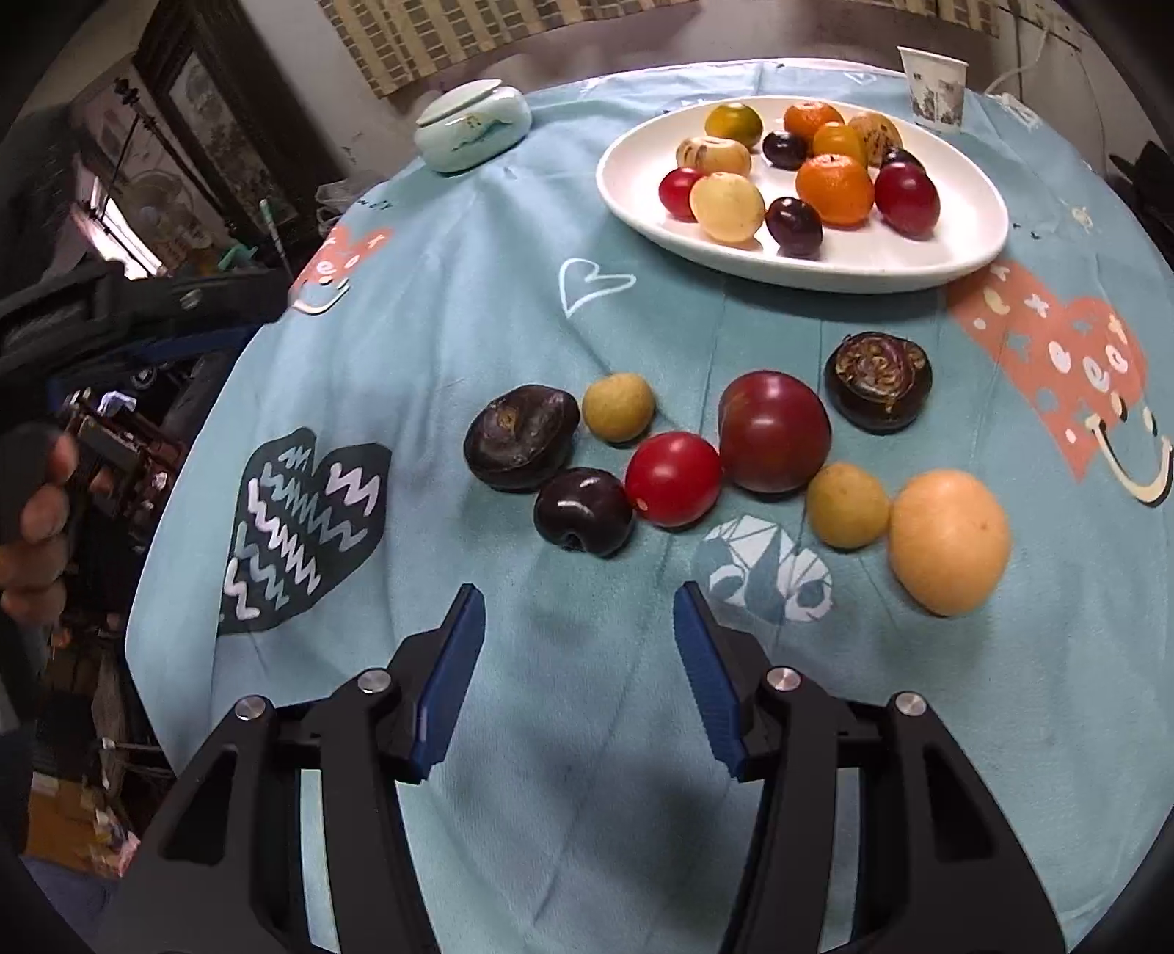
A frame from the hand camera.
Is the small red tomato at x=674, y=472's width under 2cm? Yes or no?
No.
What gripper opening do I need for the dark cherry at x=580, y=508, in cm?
3.3cm.
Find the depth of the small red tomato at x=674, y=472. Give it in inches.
5.3in.
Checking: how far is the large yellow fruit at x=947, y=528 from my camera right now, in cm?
9.3cm.
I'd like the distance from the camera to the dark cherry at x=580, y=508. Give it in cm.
14.4cm.
